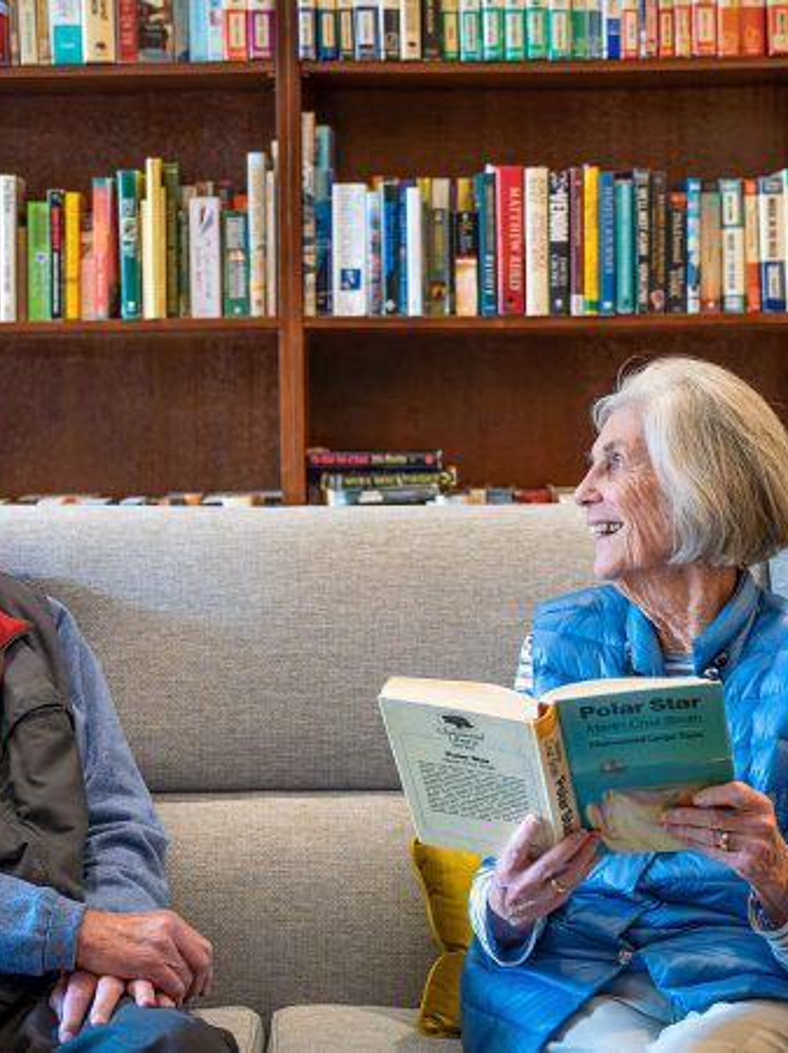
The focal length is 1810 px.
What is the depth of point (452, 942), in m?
2.15
